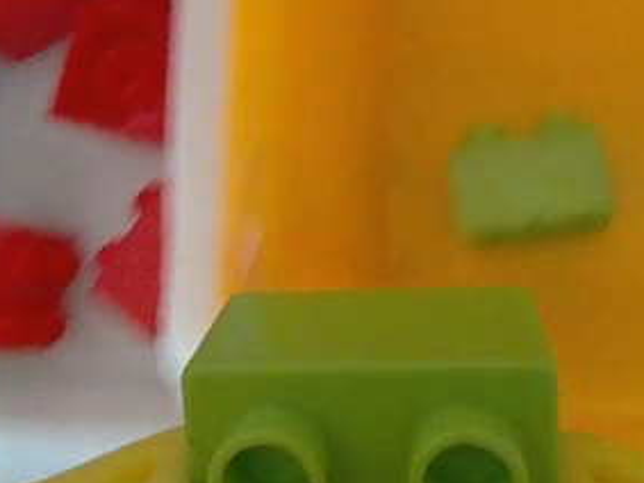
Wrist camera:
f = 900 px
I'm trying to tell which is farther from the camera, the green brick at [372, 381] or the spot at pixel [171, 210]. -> spot at pixel [171, 210]
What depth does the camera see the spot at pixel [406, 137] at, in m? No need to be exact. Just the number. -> 0.22
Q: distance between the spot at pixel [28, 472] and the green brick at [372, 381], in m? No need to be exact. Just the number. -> 0.16
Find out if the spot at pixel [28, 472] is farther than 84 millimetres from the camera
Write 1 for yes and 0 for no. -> 1
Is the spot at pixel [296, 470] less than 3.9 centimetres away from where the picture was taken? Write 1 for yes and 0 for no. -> 0
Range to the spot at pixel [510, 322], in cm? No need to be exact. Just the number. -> 8
